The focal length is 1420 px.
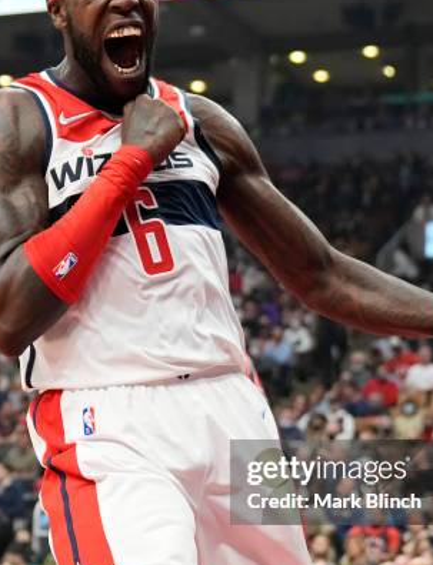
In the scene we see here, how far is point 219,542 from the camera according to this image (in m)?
2.79

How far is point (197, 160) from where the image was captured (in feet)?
9.76

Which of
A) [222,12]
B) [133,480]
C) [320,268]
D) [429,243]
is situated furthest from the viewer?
[222,12]

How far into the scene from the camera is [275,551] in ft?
9.26

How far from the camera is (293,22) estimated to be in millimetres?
25340

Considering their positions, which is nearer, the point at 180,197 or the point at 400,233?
the point at 180,197

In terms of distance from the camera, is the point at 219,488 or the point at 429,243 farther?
the point at 429,243

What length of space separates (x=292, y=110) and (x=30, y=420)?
22323mm

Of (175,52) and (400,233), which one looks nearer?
(400,233)

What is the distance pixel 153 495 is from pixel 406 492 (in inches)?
38.6

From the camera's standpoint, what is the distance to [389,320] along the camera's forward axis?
309 cm

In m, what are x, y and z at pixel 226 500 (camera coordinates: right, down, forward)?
(0.02, 0.43, 2.76)

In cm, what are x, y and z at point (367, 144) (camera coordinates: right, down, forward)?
(250, -228, 2350)

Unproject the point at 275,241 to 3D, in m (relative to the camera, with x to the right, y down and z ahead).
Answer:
(0.13, -0.09, 3.21)

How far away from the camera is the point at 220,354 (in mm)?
2831

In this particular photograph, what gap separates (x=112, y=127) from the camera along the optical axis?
2888mm

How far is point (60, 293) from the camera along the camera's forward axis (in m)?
2.62

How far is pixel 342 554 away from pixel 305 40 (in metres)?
17.3

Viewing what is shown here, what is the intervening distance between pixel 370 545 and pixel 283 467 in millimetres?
6752

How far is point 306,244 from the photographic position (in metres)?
3.21

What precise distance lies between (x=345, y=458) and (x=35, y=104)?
42.1 inches

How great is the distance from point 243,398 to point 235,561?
0.33 m

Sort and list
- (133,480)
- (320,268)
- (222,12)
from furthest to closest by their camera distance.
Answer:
(222,12)
(320,268)
(133,480)
